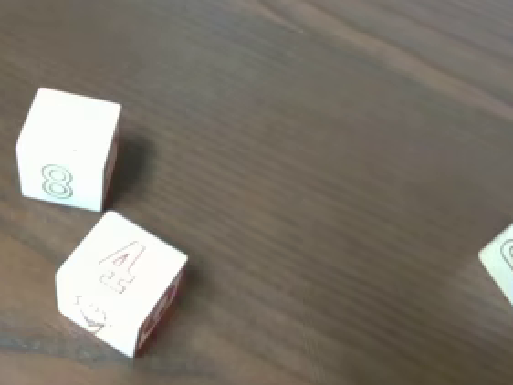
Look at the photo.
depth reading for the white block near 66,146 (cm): 20
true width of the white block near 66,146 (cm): 3
